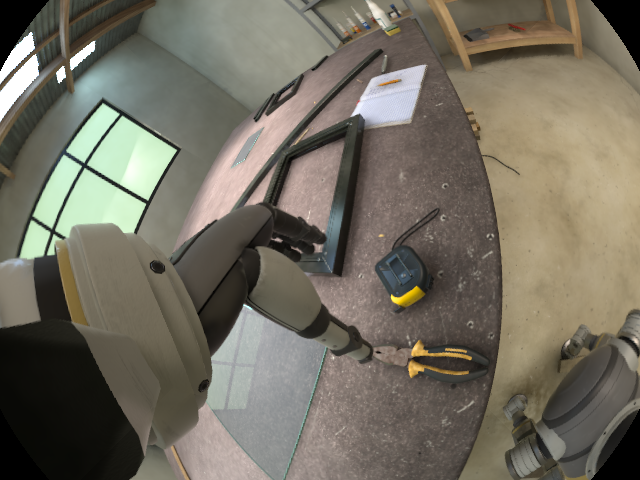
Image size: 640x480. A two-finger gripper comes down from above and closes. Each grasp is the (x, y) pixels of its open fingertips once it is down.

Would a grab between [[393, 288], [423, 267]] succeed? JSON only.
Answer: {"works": false, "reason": "too_narrow"}

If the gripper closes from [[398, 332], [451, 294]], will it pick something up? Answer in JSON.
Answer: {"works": false, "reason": "misses"}

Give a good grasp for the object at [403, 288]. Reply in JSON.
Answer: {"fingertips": [[383, 295], [433, 260]]}

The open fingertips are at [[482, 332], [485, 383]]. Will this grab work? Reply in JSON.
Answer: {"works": false, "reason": "off_balance"}

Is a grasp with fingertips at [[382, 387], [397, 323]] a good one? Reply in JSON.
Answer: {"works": false, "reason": "off_balance"}

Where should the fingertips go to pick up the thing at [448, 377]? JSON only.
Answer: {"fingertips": [[422, 384], [433, 334]]}

